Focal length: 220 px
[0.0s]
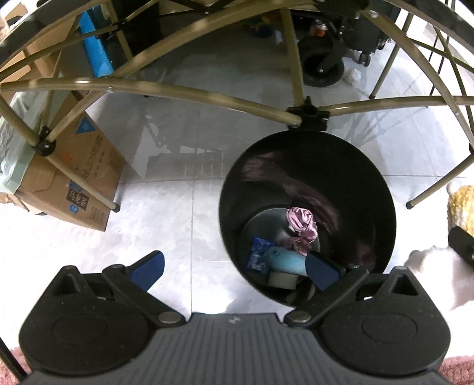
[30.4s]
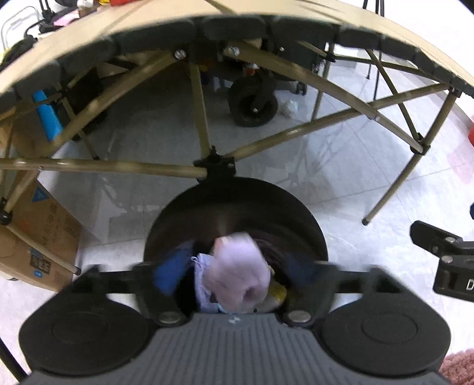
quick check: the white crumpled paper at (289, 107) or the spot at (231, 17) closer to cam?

That's the spot at (231, 17).

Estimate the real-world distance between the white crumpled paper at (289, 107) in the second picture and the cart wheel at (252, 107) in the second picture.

It's about 0.180m.

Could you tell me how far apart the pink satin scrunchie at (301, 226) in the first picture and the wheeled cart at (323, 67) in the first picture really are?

roughly 0.521m

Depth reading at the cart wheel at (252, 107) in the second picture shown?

Looks like 0.702m.

